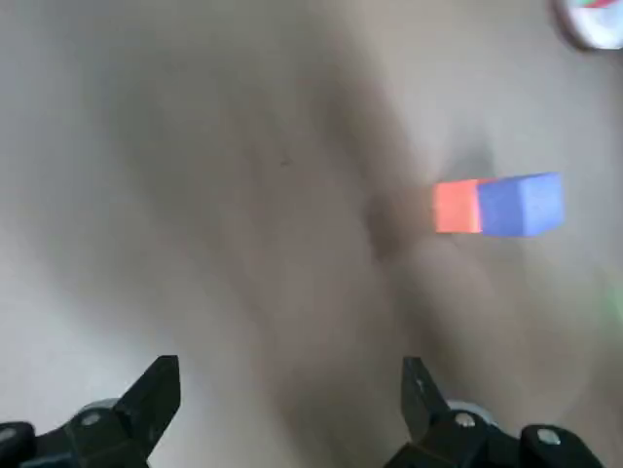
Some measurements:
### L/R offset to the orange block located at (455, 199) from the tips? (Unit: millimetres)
right 176 mm

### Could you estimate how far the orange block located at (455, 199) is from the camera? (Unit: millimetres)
459 mm

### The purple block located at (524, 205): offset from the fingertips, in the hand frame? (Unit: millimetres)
right 221 mm, then up 56 mm, then forward 242 mm

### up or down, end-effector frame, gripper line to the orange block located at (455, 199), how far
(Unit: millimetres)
up 60 mm

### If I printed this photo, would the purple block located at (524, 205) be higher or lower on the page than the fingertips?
higher

